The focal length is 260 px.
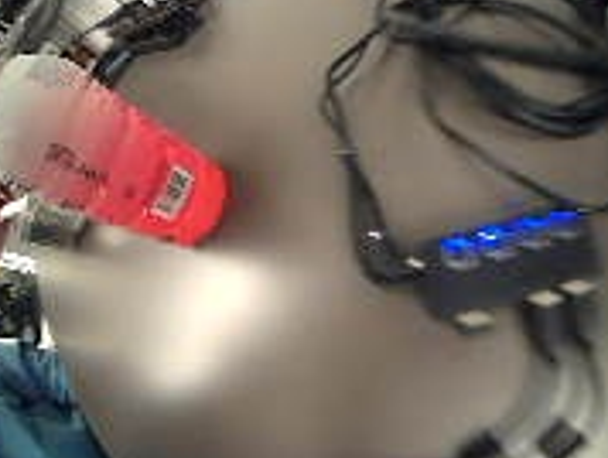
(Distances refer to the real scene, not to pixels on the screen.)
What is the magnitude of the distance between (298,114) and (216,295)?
0.467 ft

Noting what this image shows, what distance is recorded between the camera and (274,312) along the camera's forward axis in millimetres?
152

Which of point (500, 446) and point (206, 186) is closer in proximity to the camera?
point (500, 446)

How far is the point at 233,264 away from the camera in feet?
0.568

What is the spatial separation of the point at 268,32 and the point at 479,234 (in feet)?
0.924

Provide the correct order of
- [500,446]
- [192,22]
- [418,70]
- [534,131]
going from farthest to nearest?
[192,22]
[418,70]
[534,131]
[500,446]

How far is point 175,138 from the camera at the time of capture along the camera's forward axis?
15.6 centimetres

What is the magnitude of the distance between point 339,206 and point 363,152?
0.038 meters

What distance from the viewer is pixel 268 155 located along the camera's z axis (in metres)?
0.185

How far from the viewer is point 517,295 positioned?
0.280 ft

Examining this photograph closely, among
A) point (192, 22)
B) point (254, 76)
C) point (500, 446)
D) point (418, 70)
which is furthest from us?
point (192, 22)

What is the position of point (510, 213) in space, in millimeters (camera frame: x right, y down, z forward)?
(108, -9, 109)

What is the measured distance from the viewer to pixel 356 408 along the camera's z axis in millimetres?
117

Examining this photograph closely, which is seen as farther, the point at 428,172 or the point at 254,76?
the point at 254,76

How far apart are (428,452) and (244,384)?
0.381ft

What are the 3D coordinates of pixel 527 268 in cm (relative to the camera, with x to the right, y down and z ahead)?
(9.6, 1.7, 8.5)

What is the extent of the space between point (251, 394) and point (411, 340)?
0.345 ft

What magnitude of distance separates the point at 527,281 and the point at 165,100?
37.7 cm

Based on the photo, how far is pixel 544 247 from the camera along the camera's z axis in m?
0.083

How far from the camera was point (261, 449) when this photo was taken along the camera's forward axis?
0.132 metres

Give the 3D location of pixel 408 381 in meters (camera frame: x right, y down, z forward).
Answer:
(0.051, 0.077, 0.111)

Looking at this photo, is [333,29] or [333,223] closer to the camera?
[333,223]

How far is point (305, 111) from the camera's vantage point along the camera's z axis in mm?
182
